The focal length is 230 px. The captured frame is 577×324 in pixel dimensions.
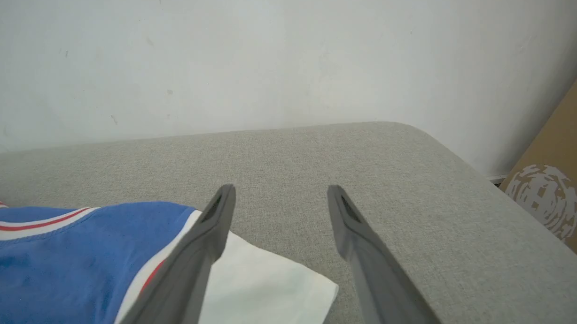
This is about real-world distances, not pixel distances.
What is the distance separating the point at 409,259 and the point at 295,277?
96mm

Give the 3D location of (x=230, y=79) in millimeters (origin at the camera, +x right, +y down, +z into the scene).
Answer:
(-109, -155, 444)

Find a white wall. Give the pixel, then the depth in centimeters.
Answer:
(265,55), 42.9 centimeters

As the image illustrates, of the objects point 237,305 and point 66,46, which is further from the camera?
point 66,46

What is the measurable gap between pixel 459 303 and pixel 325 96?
0.41 m

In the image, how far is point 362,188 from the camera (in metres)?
0.26

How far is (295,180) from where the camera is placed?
26.6 cm

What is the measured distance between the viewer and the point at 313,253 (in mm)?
186

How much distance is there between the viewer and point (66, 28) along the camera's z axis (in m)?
0.36

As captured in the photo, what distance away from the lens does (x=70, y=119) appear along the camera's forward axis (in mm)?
439

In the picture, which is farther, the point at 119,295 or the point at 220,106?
the point at 220,106

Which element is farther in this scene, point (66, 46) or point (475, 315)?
point (66, 46)

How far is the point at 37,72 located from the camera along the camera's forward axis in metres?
0.39

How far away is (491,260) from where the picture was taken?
18.5 centimetres

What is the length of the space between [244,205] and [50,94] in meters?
0.47

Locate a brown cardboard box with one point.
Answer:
[552,191]

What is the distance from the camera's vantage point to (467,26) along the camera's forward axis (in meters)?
0.44

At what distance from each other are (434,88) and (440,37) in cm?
10.1

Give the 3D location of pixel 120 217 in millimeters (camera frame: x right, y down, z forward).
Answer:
(-148, 48, 193)
